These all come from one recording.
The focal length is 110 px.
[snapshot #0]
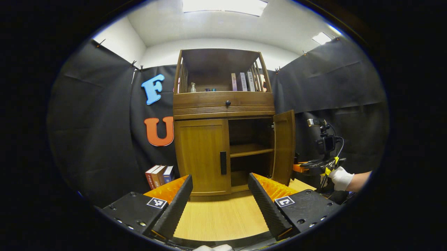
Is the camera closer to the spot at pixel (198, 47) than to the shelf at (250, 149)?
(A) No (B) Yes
(A)

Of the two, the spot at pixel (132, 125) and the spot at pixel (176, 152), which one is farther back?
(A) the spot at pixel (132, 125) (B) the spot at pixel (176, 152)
(A)

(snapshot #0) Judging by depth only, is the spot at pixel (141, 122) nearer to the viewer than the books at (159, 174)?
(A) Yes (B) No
(B)

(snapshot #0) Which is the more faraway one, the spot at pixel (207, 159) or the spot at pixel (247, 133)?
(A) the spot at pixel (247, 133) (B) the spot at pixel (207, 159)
(A)

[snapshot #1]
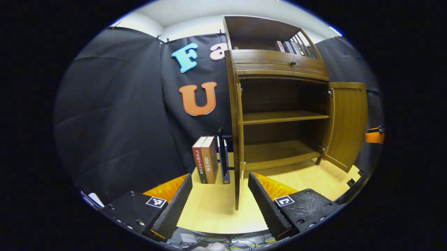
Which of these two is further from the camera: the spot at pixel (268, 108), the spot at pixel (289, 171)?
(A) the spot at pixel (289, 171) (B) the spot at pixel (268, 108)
(B)

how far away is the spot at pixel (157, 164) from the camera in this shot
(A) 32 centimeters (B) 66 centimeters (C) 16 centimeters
(B)

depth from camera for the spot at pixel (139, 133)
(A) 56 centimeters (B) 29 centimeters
(A)

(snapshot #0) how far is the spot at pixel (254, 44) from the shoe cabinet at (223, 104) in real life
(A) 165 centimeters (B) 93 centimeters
(A)

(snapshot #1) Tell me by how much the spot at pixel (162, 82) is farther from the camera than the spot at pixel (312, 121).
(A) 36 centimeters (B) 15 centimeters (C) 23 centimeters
(B)

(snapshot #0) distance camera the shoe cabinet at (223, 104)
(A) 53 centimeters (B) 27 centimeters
(A)

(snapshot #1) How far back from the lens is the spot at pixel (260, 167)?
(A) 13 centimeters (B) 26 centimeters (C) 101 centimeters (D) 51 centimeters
(D)

